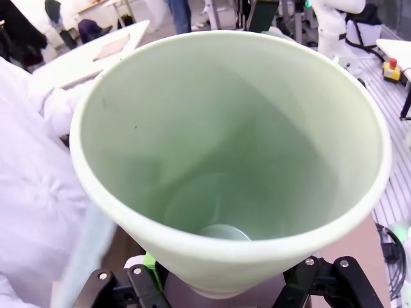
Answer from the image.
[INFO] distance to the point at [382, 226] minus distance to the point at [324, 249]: 0.09 m
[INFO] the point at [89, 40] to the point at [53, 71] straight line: 2.31 m
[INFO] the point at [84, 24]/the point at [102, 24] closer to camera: the point at [84, 24]
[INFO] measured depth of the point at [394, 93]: 0.70 m
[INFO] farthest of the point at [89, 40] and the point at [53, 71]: the point at [89, 40]
